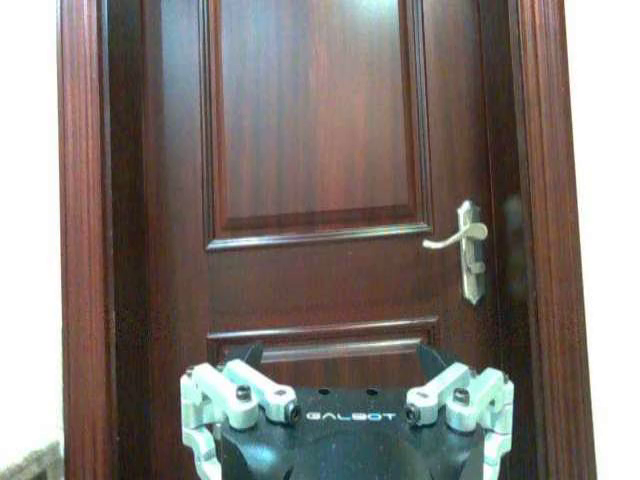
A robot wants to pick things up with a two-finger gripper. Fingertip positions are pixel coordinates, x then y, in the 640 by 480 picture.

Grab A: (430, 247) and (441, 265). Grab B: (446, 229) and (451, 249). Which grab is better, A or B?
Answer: B

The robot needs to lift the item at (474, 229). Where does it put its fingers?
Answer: [[448, 227], [451, 250]]

